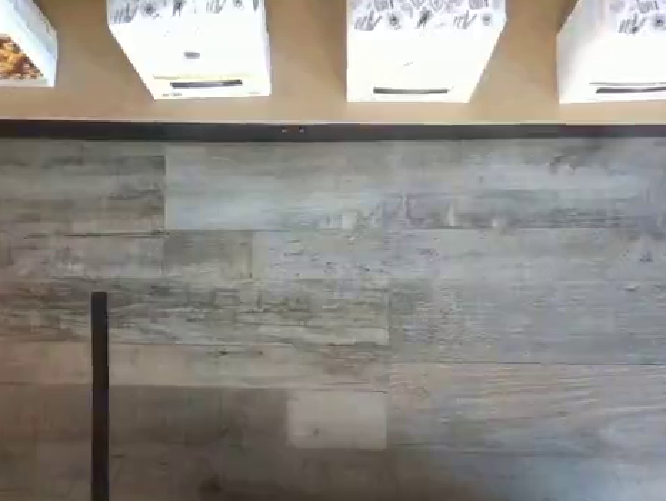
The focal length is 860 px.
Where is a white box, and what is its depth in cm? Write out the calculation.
Location: (193, 49)
Edges: (123, 49), (267, 49)
Span in the image = 267 − 123 = 144 px
Actual span ≈ 12.6 cm
Distance from the camera = focal length × actual span / span in the image = 860 × 12.6 / 144 = 75.2 cm
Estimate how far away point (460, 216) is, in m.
0.92
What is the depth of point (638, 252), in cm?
90.2
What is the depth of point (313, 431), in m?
0.93
